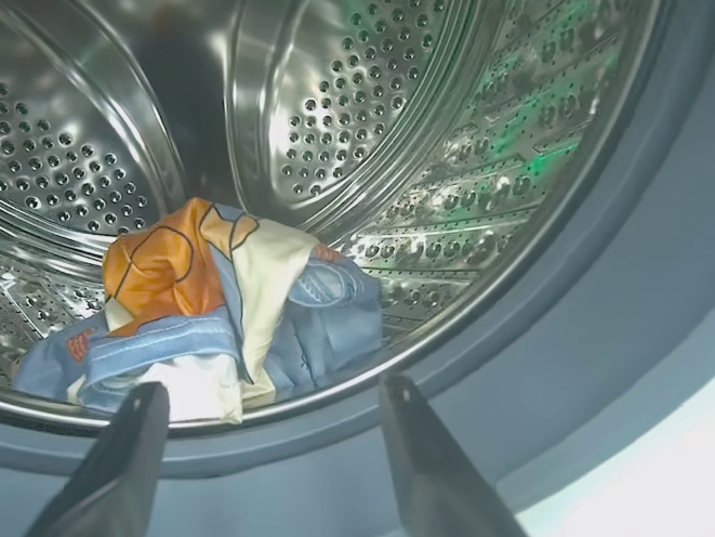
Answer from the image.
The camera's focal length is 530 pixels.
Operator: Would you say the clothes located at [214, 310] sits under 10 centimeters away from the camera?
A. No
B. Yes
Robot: A
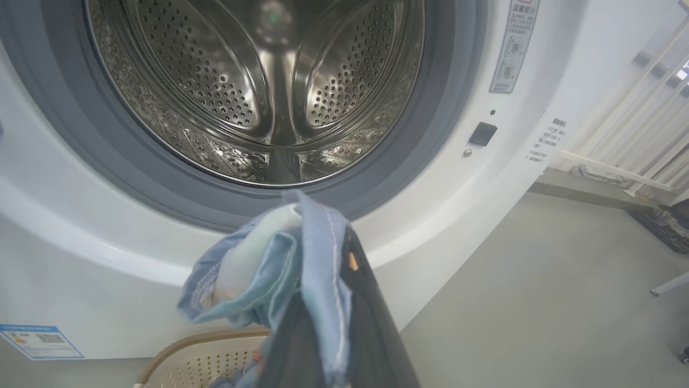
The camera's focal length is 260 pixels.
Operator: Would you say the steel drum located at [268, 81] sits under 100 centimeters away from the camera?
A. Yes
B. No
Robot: A
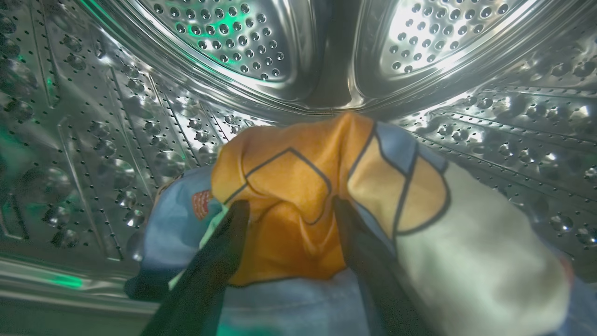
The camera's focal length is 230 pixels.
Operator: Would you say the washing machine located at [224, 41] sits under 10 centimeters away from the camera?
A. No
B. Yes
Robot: A
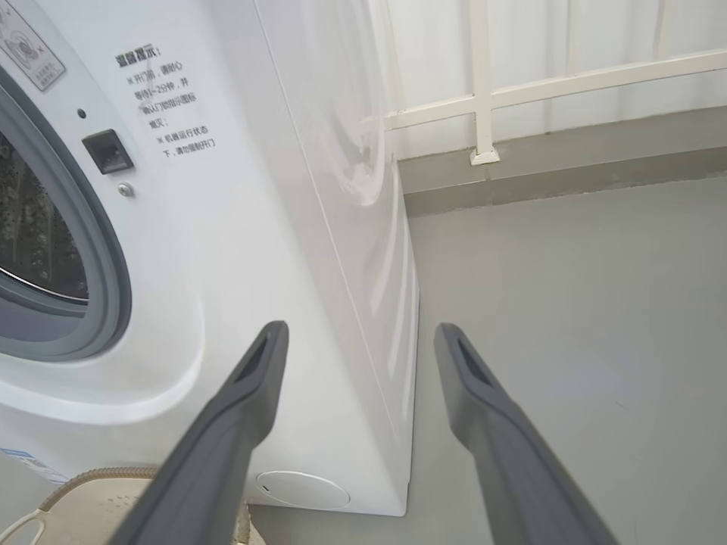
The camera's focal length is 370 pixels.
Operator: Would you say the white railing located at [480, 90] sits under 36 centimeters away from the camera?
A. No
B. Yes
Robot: A
